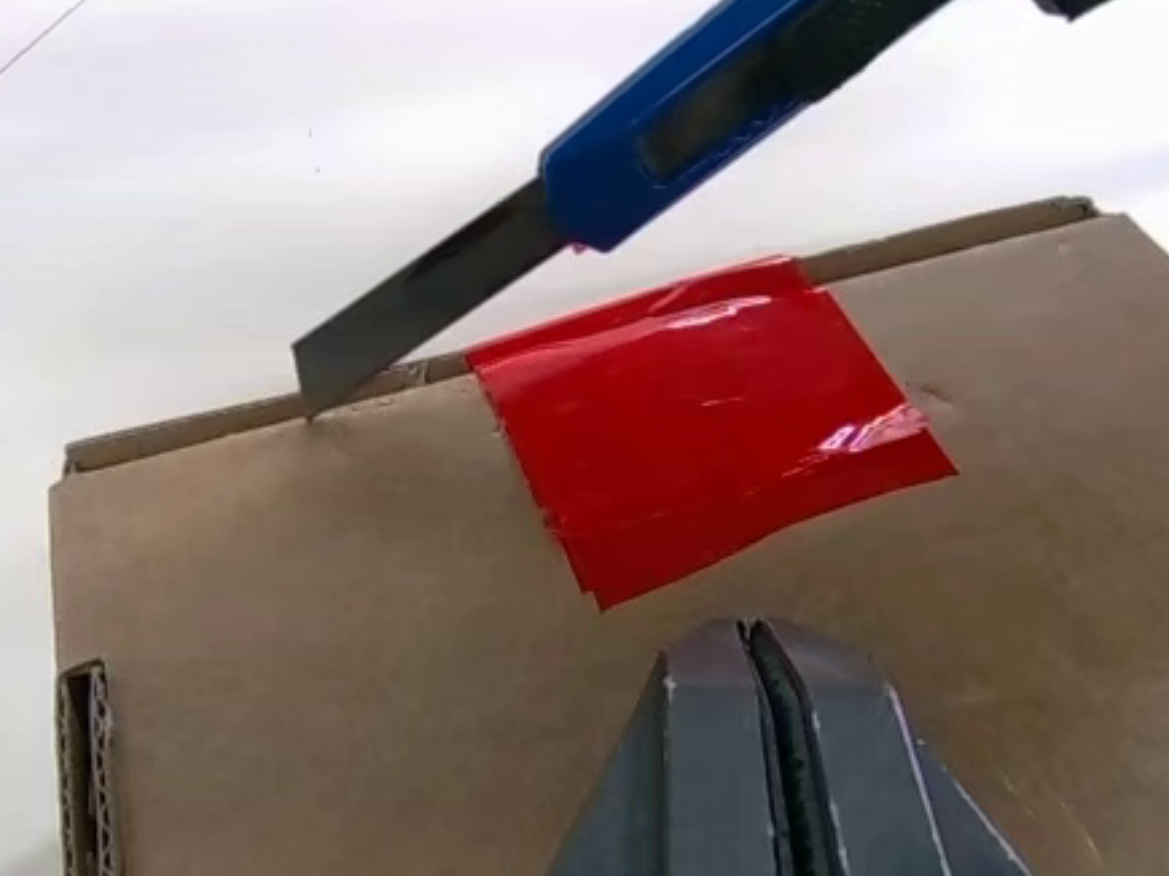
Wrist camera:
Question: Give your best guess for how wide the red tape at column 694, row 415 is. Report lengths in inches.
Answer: 1.9 inches

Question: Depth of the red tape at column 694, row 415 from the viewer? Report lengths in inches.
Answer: 5.2 inches

